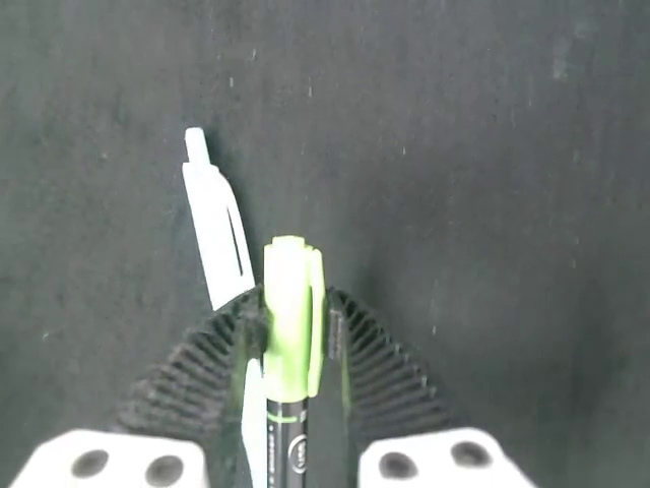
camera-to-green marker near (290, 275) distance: 121 mm
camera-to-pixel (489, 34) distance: 141 mm
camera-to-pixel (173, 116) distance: 147 mm
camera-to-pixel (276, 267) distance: 121 mm
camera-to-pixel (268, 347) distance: 125 mm
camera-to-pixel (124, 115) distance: 147 mm
